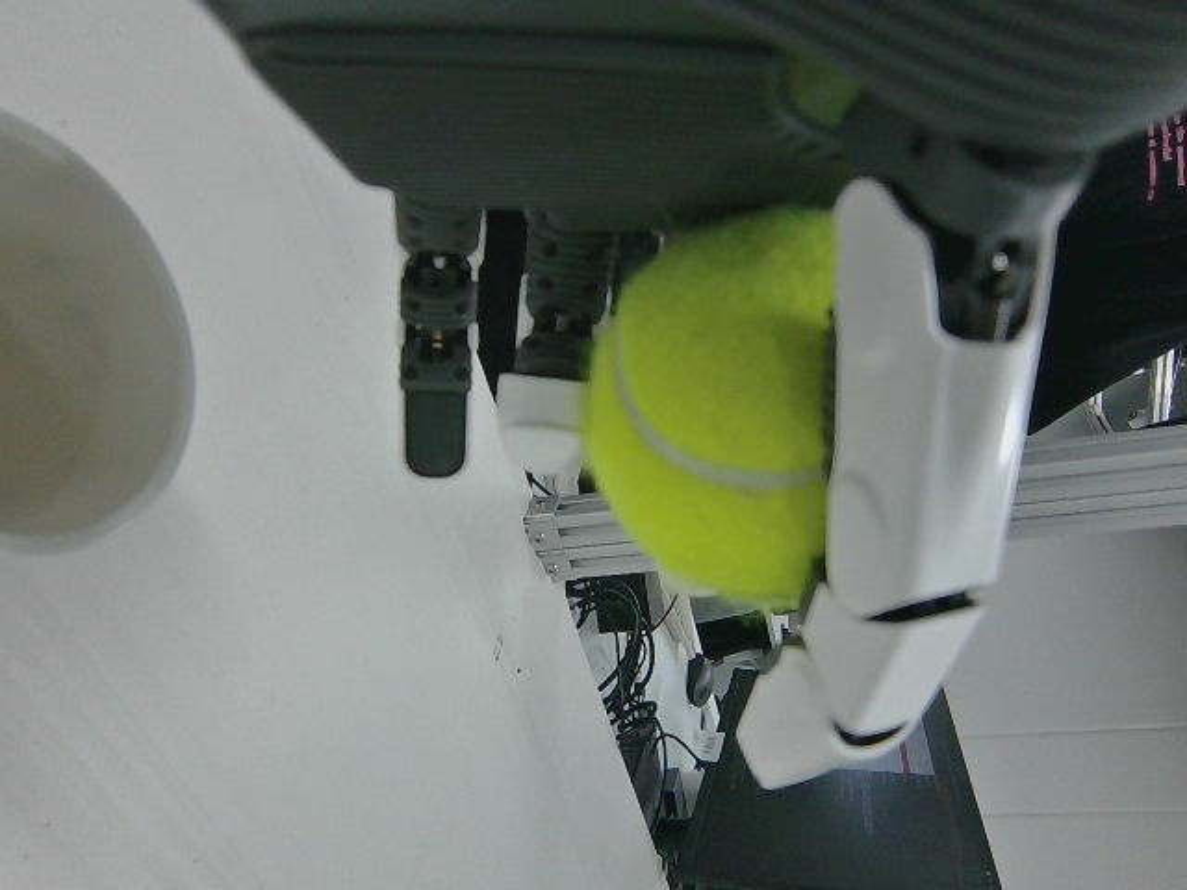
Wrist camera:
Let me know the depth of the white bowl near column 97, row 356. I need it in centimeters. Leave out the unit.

22.5

